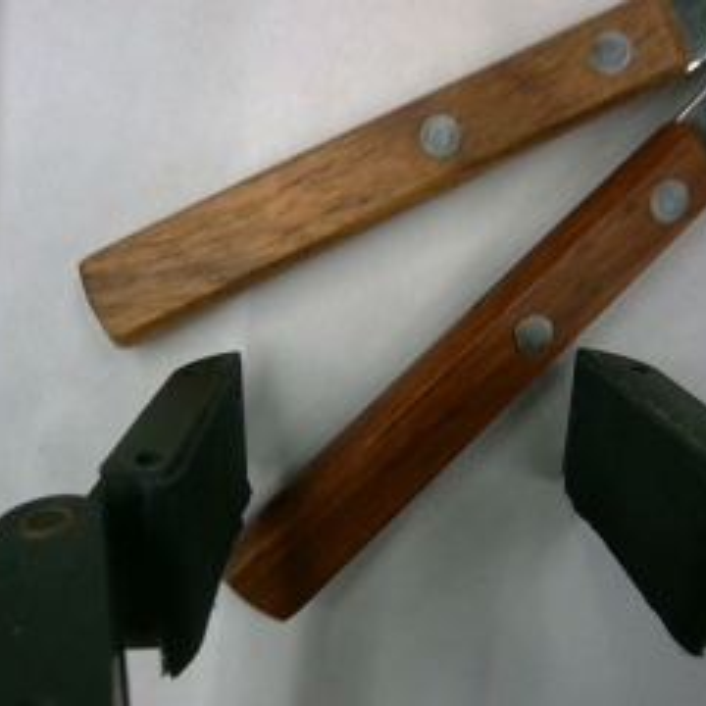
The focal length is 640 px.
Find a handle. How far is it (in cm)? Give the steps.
Location: (419, 425)
Endpoints: (243, 596), (705, 147)
Apparent size = √((705 - 243)² + (596 - 147)²) = 644 px
Physical size ≈ 9.8 cm
Depth = focal length × physical size / apparent size = 640 × 9.8 / 644 = 9.7 cm
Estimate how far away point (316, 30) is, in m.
0.107
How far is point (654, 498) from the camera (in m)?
0.074
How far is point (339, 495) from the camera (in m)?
0.099
